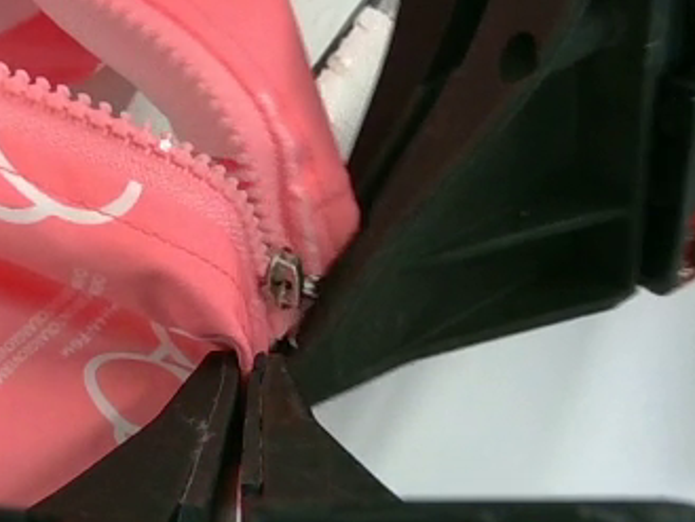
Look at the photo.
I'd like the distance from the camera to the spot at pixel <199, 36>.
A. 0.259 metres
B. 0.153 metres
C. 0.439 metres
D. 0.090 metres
B
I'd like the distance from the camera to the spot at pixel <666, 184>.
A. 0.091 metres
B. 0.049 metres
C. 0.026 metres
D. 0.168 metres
D
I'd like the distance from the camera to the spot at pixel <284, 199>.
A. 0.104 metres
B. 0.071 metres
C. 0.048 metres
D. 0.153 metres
D
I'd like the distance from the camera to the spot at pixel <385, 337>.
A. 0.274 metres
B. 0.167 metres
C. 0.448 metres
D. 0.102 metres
B
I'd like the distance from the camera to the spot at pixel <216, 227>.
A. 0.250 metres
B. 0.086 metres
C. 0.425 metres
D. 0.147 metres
D
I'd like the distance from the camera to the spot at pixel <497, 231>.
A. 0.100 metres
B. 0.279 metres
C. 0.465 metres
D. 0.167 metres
D
